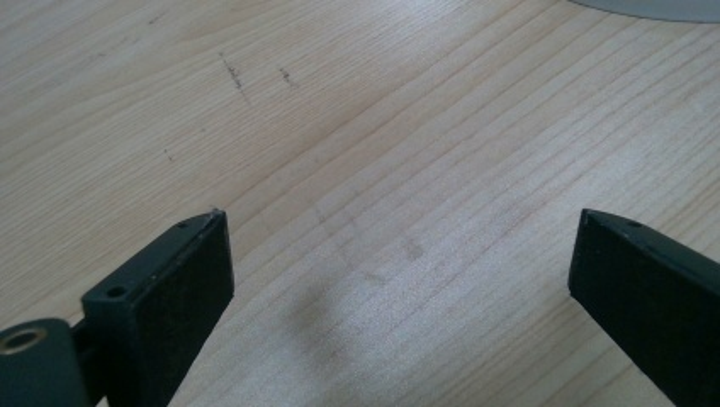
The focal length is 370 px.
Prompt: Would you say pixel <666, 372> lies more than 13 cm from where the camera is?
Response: Nope

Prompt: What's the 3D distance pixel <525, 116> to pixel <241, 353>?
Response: 13.7 cm

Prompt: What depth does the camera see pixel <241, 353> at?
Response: 12.7 cm

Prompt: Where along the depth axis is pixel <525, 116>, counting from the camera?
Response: 14.3 cm

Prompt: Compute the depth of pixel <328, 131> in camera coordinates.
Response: 15.7 cm

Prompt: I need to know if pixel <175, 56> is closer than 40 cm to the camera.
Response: Yep

